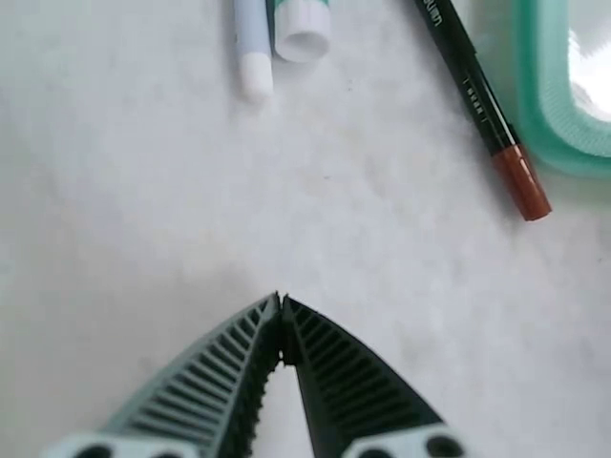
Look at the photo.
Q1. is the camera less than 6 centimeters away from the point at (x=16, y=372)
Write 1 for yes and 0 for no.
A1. 0

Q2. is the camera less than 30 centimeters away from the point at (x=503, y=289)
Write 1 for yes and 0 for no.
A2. 1

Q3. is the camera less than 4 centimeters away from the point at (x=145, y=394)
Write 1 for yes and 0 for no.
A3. 0

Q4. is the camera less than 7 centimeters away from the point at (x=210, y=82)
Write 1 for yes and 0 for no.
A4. 0

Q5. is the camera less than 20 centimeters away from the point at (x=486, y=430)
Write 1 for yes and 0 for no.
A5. 1

